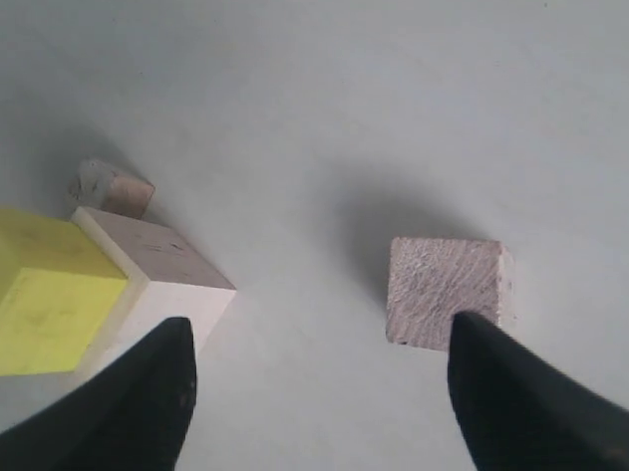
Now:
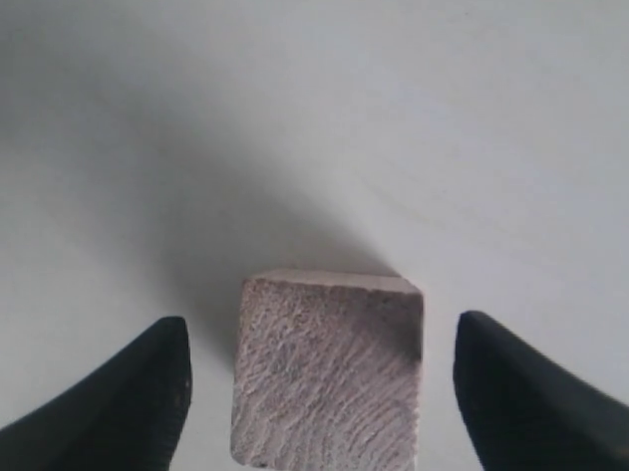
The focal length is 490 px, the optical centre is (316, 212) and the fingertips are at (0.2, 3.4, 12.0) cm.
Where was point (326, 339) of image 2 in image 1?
[440, 269]
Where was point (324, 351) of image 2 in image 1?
[439, 276]
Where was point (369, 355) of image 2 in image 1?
[467, 278]
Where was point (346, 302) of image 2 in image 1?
[452, 248]
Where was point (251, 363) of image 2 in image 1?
[397, 284]
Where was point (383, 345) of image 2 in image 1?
[476, 272]
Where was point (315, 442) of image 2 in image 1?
[435, 330]
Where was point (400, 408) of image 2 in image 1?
[487, 310]
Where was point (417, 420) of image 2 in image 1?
[499, 317]
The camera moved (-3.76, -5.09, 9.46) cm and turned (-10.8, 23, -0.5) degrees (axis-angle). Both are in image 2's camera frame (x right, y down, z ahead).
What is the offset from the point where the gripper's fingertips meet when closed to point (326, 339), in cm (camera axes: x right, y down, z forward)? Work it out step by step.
Match in image 1: (440, 269)
Lens distortion: small
Corrected for the turn = (440, 269) rotated by (10.8, -23, 0.5) degrees = (239, 175)
Shift in y = 175 - 339 = -164 px
Pixels from centre = 175 - 212 = -37 px
Depth = (focal length * move down - pixels from centre * move ahead) / shift = (490 * (-5.09) - (-37) * 9.46) / (-164) = (-2494.1 - (-350.02)) / (-164) = -2144.08 / (-164) = 13.1 cm
Right of the camera = (x - centre x) * depth / focal length = (326 - 316) * 13.1 / 490 = 0.3 cm
Down from the camera = (y - centre y) * depth / focal length = (339 - 212) * 13.1 / 490 = 3.4 cm
Offset = (right, down, depth) - fingertips = (0.3, 3.4, 13.1) - (0.2, 3.4, 12.0) = (0.1, 0.0, 1.1) cm
Would closing now pinch that exact spot? maybe
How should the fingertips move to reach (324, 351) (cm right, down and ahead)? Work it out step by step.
Match in image 1: (439, 276)
Lens distortion: small
Corrected for the turn = (439, 276) rotated by (10.8, -23, 0.5) degrees = (238, 182)
Shift in y = 182 - 351 = -169 px
Pixels from centre = 182 - 212 = -30 px
Depth = (focal length * move down - pixels from centre * move ahead) / shift = (490 * (-5.09) - (-30) * 9.46) / (-169) = (-2494.1 - (-283.8)) / (-169) = -2210.3 / (-169) = 13.1 cm
Right of the camera = (x - centre x) * depth / focal length = (324 - 316) * 13.1 / 490 = 0.2 cm
Down from the camera = (y - centre y) * depth / focal length = (351 - 212) * 13.1 / 490 = 3.7 cm
Offset = (right, down, depth) - fingertips = (0.2, 3.7, 13.1) - (0.2, 3.4, 12.0) = (0.0, 0.3, 1.1) cm
Would closing now pinch that exact spot? maybe
